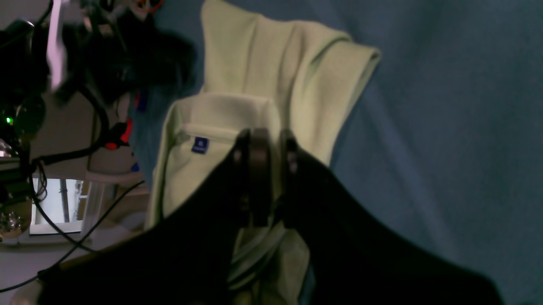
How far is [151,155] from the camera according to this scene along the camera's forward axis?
15.26 inches

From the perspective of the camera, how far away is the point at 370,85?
106 mm

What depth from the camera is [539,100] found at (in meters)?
0.068

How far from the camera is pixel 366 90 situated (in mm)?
106

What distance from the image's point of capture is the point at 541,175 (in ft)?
0.219

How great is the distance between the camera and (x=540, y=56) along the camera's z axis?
0.069 m

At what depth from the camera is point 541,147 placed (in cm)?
6.7
